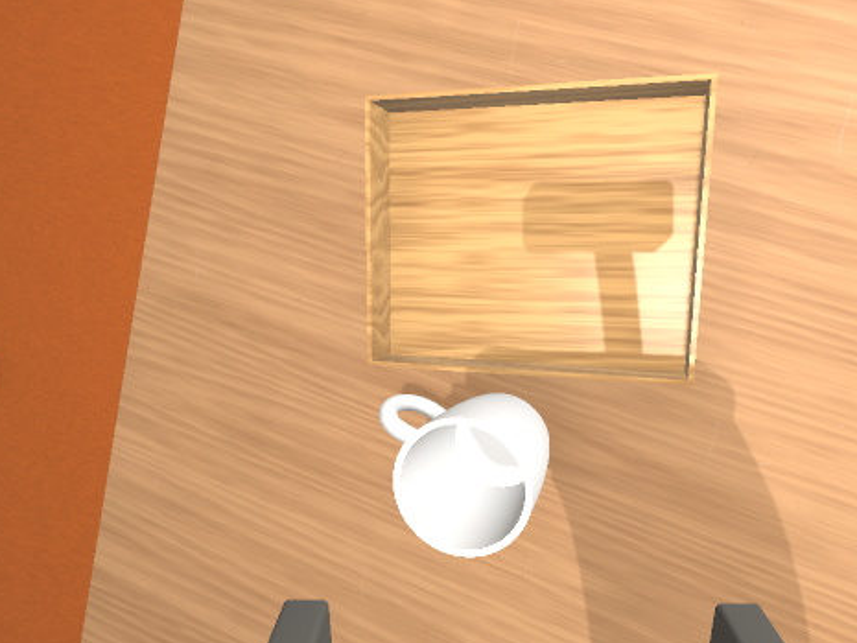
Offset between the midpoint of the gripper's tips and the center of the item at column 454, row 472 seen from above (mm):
81mm
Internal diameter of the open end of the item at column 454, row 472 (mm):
66mm
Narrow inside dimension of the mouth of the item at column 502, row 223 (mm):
149mm
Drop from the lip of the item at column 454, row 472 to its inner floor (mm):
85mm
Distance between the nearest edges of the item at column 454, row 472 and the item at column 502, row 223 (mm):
15mm
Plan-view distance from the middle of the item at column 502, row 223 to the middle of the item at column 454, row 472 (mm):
129mm
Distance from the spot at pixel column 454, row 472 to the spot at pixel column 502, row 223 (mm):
156mm
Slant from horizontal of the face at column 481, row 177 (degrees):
0 deg
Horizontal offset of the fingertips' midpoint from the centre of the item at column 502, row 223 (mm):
94mm
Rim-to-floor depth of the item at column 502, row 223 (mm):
30mm
